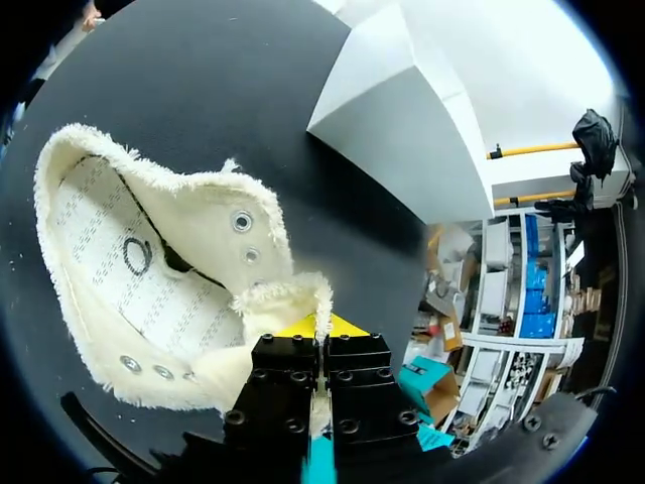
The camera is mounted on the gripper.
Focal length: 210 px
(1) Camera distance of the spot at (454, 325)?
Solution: 1342 mm
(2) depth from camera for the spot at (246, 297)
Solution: 125 mm
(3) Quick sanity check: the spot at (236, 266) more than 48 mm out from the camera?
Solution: yes
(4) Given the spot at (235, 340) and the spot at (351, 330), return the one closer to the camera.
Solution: the spot at (351, 330)
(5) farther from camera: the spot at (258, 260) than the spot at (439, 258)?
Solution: no
